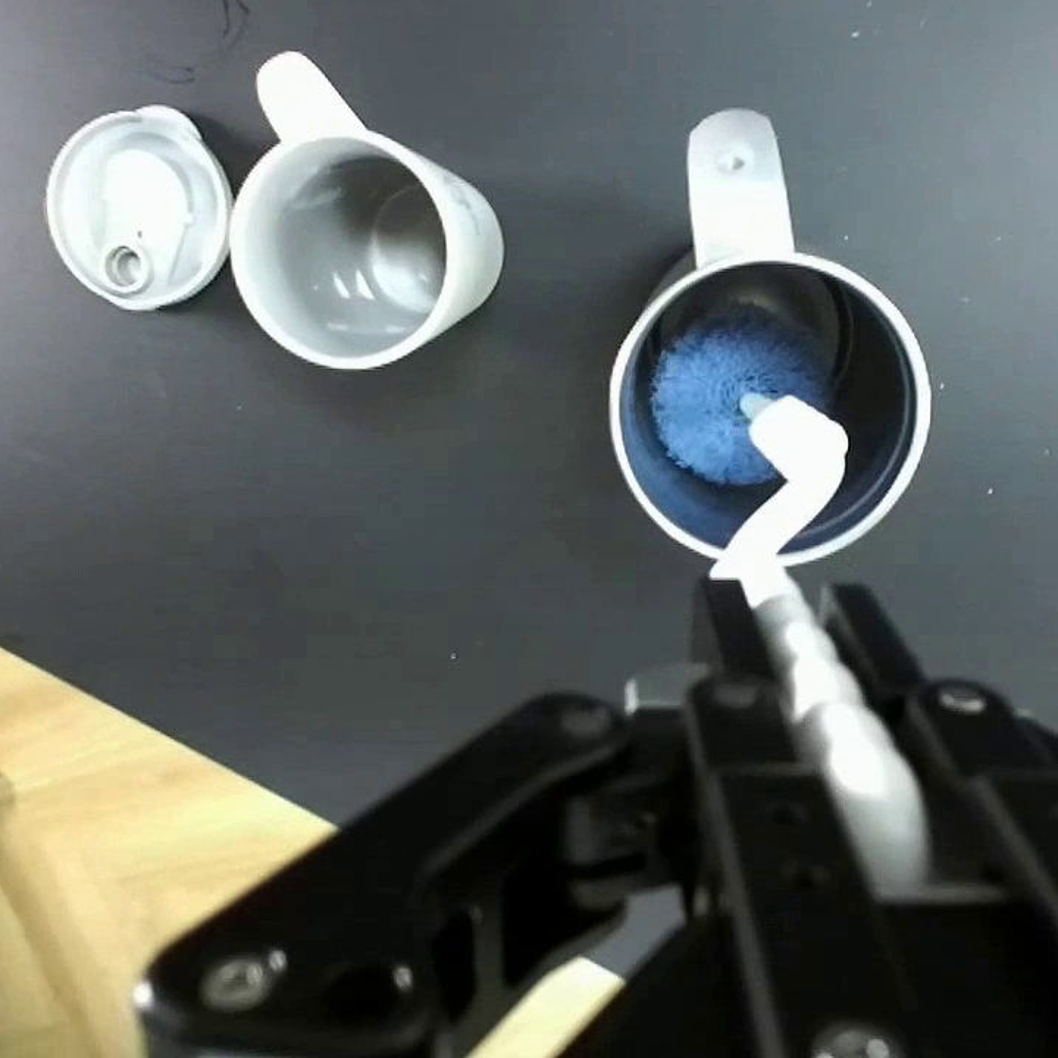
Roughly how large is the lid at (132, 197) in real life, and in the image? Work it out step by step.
Real size ≈ 9.1 cm
Opposite edges: (86, 124), (193, 295)
Apparent size = √((193 − 86)² + (295 − 124)²) = 202 px
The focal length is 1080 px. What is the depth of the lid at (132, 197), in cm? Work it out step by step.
Depth = focal length × real size / apparent size = 1080 × 9.1 / 202 = 48.7 cm
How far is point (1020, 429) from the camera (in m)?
0.507
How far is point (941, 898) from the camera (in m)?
0.098
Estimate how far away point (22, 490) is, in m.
0.573
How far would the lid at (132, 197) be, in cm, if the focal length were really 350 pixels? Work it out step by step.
Depth = focal length × real size / apparent size = 350 × 9.1 / 202 = 15.8 cm
